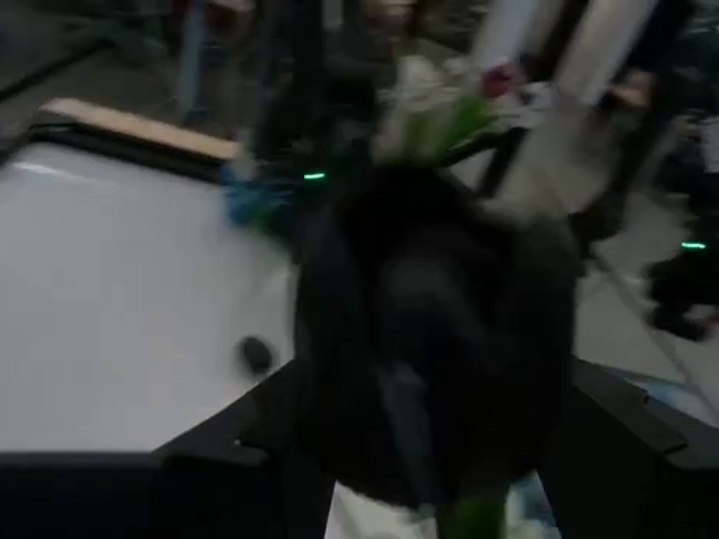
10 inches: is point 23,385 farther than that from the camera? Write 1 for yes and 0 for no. 1
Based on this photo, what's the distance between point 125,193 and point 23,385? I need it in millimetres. approx. 357 millimetres
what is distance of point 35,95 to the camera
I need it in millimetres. approx. 2717 millimetres
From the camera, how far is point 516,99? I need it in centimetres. approx. 60.7 centimetres
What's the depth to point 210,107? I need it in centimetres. approx. 328.6 centimetres
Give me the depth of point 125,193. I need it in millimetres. approx. 737 millimetres
